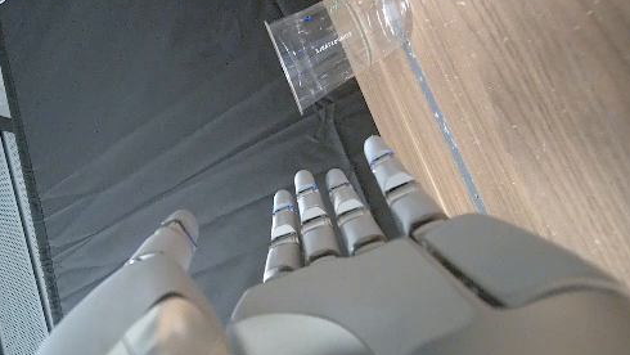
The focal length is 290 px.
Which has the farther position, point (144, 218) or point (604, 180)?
point (144, 218)

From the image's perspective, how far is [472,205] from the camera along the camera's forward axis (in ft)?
1.035

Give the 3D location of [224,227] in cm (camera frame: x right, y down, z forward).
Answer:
(-19.6, 9.7, 58.5)

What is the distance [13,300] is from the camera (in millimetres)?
1039

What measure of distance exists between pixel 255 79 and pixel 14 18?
2.667 ft

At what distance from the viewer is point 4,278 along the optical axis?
40.79 inches

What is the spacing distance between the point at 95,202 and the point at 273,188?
452 mm

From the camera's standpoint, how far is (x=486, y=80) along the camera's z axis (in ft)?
0.718

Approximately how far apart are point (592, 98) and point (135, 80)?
0.781 metres

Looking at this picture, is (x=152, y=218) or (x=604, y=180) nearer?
(x=604, y=180)

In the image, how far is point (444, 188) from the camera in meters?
0.367

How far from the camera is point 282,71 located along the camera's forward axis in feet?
2.001

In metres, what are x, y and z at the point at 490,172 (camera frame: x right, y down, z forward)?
(0.140, -0.003, 0.260)

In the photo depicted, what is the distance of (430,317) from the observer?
60mm

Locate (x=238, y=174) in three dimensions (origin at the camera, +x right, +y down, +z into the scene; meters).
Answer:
(-0.167, -0.006, 0.593)

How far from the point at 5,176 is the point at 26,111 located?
2.920ft

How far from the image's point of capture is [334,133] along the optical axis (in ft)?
1.905

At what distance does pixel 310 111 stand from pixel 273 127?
0.272 feet

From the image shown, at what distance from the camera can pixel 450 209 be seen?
37.7 centimetres

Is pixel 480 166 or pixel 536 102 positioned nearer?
pixel 536 102

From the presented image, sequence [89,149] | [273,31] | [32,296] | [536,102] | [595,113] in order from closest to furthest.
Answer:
[595,113] → [536,102] → [273,31] → [89,149] → [32,296]

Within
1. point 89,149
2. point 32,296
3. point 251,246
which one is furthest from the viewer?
point 32,296

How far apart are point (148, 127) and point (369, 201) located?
524mm
